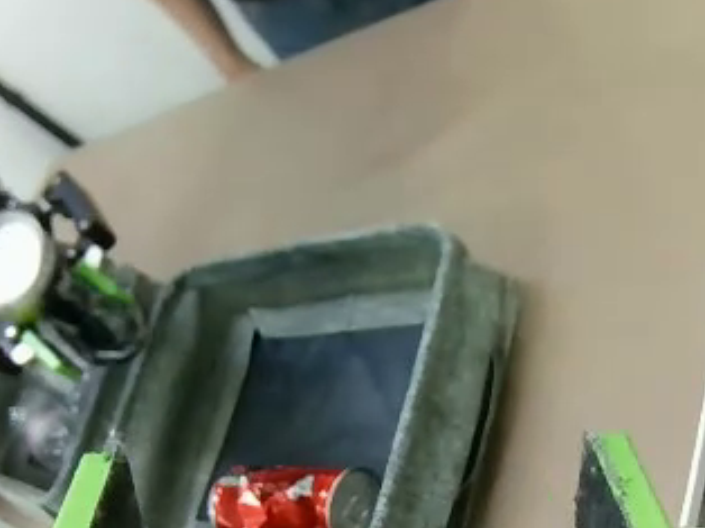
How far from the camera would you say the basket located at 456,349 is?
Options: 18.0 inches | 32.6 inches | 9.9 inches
18.0 inches
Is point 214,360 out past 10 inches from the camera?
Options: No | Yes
Yes
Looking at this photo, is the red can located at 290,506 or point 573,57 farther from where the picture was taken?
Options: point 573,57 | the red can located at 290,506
point 573,57
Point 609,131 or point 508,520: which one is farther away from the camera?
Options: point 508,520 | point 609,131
point 609,131
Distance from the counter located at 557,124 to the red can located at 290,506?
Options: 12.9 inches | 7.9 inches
12.9 inches
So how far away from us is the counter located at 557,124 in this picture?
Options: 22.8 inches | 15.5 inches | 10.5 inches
22.8 inches
